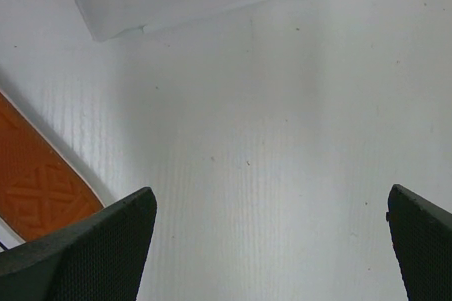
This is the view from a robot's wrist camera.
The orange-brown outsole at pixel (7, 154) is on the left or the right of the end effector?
Left
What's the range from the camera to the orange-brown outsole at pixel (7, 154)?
9 in
